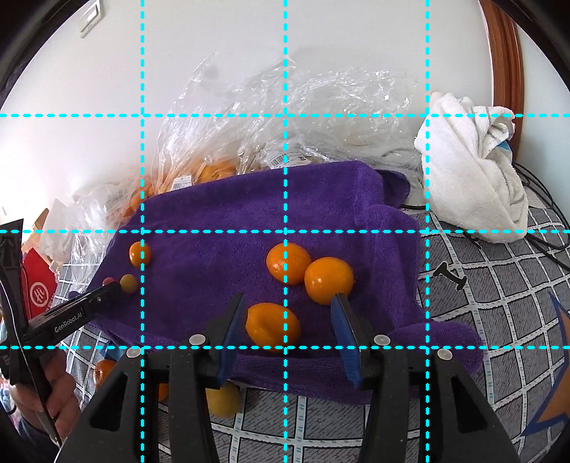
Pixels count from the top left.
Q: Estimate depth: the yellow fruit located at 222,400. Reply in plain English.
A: About 10.6 cm from the camera.
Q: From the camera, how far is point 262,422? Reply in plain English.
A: It's 10.8 cm away.
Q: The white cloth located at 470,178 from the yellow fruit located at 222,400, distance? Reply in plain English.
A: Roughly 25.1 cm.
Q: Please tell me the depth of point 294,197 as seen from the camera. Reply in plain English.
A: 24.6 cm or so.
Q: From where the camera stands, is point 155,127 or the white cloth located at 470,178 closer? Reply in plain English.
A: The white cloth located at 470,178 is in front.
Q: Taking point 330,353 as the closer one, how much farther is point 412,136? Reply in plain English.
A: by 13.0 cm
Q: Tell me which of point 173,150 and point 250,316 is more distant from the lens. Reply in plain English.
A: Point 173,150 is further away.
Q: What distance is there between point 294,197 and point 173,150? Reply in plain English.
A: About 25.5 cm.
